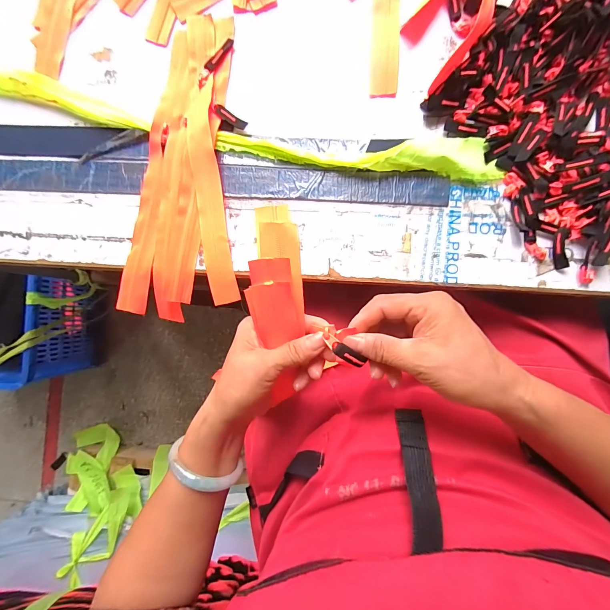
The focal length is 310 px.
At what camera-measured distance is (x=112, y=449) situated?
1066 mm

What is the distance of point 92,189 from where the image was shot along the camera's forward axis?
0.382m

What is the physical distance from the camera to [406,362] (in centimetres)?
22.9

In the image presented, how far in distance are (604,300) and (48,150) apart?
105.3cm

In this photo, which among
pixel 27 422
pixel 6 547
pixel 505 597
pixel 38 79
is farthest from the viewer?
pixel 27 422

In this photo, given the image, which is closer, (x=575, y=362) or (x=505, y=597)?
(x=505, y=597)

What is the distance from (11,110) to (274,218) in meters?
0.407

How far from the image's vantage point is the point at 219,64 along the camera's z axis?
36.9 centimetres

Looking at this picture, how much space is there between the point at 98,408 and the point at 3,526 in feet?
1.241

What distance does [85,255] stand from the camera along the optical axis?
383mm

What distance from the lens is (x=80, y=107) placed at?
14.75 inches

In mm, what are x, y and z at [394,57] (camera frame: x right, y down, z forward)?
(102, -282, 349)

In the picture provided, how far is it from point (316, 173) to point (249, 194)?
8.2 centimetres

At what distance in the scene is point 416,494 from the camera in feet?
0.759

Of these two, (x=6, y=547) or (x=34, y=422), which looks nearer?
(x=6, y=547)

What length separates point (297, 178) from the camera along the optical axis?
362 millimetres

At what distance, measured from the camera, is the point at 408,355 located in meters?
0.230

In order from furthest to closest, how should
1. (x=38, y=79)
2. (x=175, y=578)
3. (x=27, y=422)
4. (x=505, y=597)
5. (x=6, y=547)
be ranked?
(x=27, y=422)
(x=6, y=547)
(x=38, y=79)
(x=175, y=578)
(x=505, y=597)

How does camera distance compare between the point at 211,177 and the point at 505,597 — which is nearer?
the point at 505,597

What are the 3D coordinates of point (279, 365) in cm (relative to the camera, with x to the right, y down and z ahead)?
(-2.1, 4.9, 24.9)

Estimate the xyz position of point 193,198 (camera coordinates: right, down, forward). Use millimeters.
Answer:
(-132, -126, 364)

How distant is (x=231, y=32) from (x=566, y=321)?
1.729ft

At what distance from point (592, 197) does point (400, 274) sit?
202 millimetres
